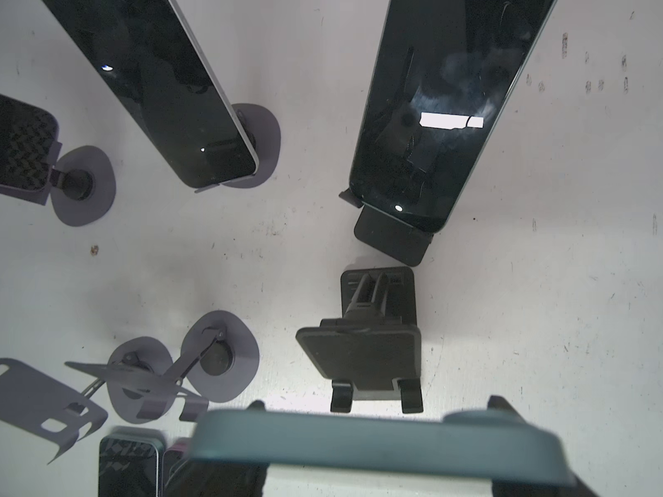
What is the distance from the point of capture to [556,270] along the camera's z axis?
23.2 centimetres

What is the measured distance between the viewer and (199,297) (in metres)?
0.301

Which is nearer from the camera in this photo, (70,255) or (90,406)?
(90,406)

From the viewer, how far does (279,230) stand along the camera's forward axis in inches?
11.38

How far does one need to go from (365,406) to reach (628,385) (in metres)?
0.230

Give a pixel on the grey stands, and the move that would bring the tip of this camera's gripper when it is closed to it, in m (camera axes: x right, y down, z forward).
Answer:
(217,353), offset (-0.120, 0.043, 0.190)

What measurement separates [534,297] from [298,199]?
0.781ft

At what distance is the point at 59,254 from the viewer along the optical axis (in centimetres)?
34.0

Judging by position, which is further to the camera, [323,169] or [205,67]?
[323,169]

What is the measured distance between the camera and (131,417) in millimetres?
303

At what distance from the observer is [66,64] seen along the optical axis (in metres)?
0.362

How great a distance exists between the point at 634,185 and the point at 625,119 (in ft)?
0.190

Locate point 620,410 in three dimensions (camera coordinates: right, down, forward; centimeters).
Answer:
(24.9, 13.0, 21.2)

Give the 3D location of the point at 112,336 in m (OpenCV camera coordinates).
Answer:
(-0.232, 0.088, 0.317)

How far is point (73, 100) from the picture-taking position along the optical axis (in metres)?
0.355

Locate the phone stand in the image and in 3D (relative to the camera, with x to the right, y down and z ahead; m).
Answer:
[366,358], at (0.022, 0.061, 0.163)

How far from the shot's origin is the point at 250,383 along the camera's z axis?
0.281 metres

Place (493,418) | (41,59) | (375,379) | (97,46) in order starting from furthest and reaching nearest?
(41,59) → (97,46) → (375,379) → (493,418)

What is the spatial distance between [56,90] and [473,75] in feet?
1.499
